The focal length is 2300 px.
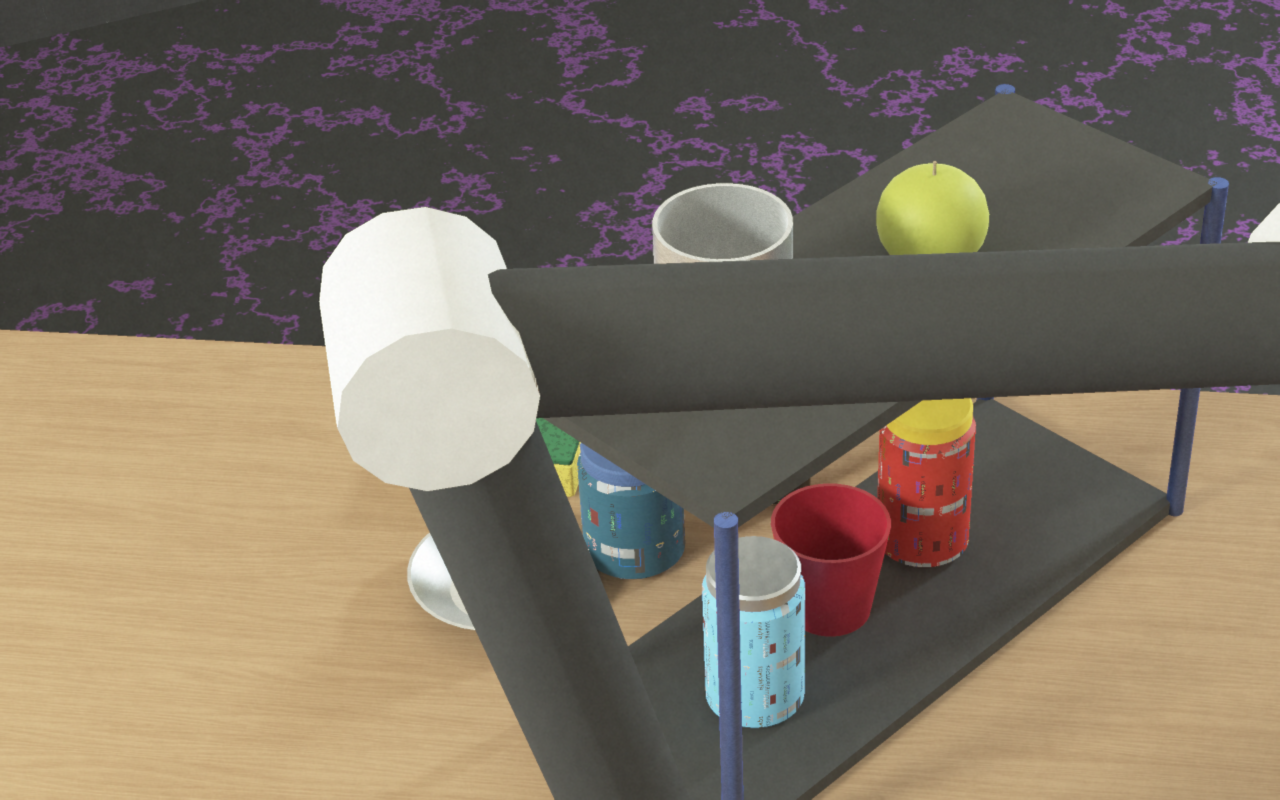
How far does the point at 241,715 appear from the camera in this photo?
5.660 ft

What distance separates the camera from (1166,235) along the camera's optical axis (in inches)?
139.12

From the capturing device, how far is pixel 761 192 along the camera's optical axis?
151.9 cm

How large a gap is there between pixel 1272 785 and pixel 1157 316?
2.057ft

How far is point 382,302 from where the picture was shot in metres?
1.062

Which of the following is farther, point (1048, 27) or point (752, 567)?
point (1048, 27)

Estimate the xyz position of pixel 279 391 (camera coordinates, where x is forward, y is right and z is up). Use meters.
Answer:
(2.036, -0.319, 0.008)

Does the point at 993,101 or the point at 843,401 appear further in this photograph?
the point at 993,101

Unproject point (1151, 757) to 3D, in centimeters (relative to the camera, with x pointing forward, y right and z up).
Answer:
(165.5, 36.8, -25.7)

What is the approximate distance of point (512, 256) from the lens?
356.2cm

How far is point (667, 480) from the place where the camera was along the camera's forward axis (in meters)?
1.432

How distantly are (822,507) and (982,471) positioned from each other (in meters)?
0.195

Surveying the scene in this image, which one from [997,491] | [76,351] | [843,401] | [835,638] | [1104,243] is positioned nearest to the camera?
[843,401]

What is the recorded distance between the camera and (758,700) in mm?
1651

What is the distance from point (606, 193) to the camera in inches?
145.30

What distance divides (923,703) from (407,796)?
38.3 centimetres

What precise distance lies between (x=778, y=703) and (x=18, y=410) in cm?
77.6
